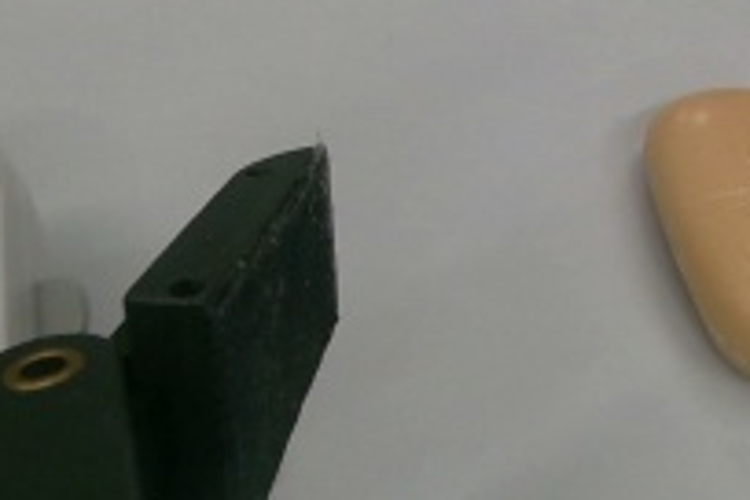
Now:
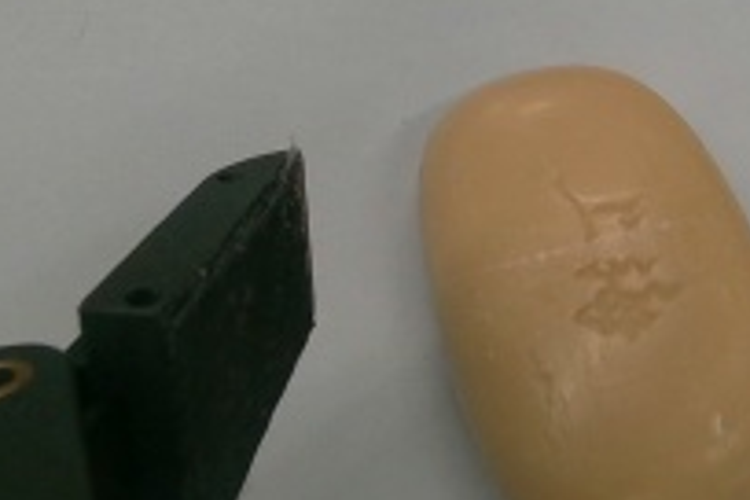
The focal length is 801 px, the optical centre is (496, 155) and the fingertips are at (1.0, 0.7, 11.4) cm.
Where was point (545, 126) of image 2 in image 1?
[733, 121]
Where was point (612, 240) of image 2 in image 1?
out of view
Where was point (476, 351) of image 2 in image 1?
[701, 242]
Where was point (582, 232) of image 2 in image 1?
out of view
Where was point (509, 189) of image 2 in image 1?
[715, 153]
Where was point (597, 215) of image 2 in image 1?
out of view
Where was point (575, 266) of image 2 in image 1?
out of view
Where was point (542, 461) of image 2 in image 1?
[747, 305]
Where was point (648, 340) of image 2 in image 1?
out of view
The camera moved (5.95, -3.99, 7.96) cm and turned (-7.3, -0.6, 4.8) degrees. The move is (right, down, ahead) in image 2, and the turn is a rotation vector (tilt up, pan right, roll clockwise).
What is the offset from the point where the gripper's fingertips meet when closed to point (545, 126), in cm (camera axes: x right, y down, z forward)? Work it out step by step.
Same point in image 1: (733, 121)
Lens distortion: small
With the camera's turn undone = (733, 121) rotated by (7.3, 0.6, -4.8) degrees = (738, -3)
Parallax in x = 738 - 545 = 193 px
Pixels from centre = 738 - 496 = 242 px
Depth = (focal length * move right - pixels from centre * move ahead) / parallax = (801 * 5.95 - 242 * 7.96) / 193 = (4765.95 - 1926.32) / 193 = 2839.63 / 193 = 14.7 cm
Right of the camera = (x - centre x) * depth / focal length = (545 - 496) * 14.7 / 801 = 0.9 cm
Down from the camera = (y - centre y) * depth / focal length = (126 - 155) * 14.7 / 801 = -0.5 cm
From the fingertips = (right, down, depth) - fingertips = (0.9, -0.5, 14.7) - (1.0, 0.7, 11.4) = (-0.1, -1.2, 3.3) cm
Would closing now pinch that exact spot? no
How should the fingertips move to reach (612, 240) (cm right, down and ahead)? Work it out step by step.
Same point in image 1: out of view, so can't triangulate
Depth ≈ 13.4 cm
Right of the camera = (x - centre x) * depth / focal length = (612 - 496) * 13.4 / 801 = 1.9 cm
Down from the camera = (y - centre y) * depth / focal length = (240 - 155) * 13.4 / 801 = 1.4 cm
From the fingertips = (right, down, depth) - fingertips = (1.9, 1.4, 13.4) - (1.0, 0.7, 11.4) = (0.9, 0.7, 2.0) cm
Would closing now pinch that exact spot? no
